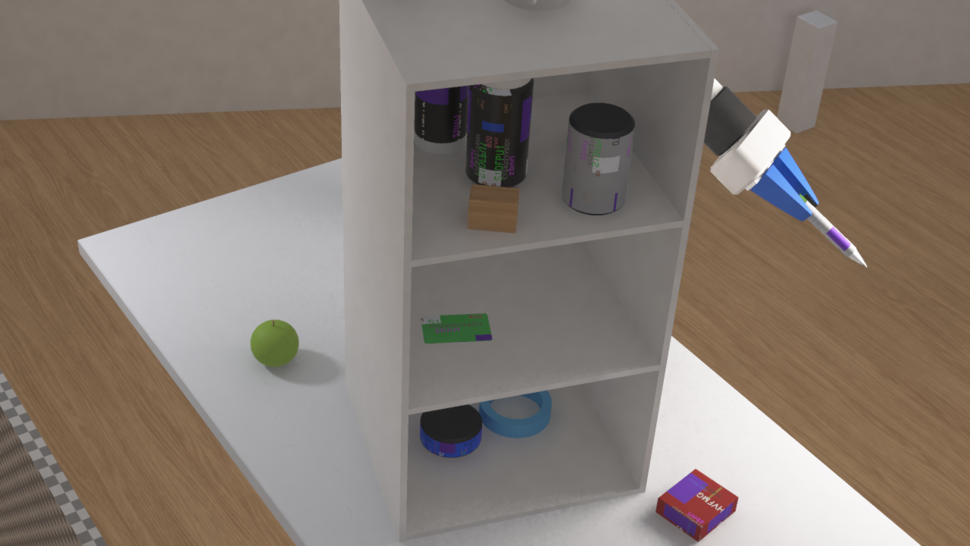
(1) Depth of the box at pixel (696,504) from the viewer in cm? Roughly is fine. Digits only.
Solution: 181
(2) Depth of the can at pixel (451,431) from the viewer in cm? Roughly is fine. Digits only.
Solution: 187
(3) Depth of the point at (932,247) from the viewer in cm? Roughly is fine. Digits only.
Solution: 397
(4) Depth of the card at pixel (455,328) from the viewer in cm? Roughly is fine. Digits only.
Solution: 176
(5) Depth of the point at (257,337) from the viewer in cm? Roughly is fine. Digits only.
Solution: 199
